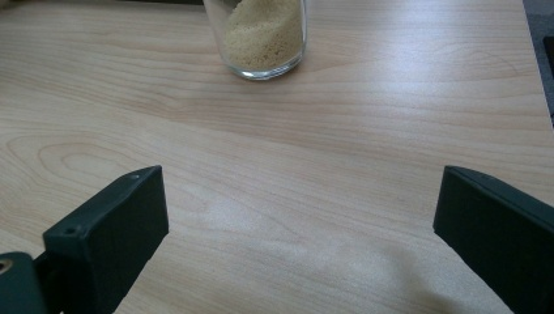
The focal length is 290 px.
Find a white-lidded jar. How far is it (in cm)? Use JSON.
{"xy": [259, 26], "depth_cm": 16.0}
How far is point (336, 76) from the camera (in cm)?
18.6
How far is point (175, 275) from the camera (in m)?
0.121
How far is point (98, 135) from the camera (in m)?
0.181
